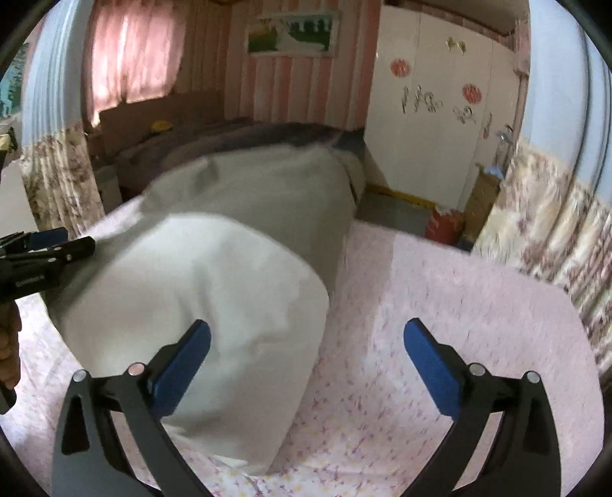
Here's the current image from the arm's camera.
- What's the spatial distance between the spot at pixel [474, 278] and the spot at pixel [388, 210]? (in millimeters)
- Approximately 1976 mm.
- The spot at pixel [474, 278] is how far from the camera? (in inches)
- Approximately 12.0 in.
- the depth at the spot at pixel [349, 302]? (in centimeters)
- Approximately 25.0 cm.
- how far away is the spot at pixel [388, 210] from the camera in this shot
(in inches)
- Approximately 85.0 in.
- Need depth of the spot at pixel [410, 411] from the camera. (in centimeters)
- Approximately 14.2 cm.
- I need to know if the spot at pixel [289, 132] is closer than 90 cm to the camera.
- Nope.
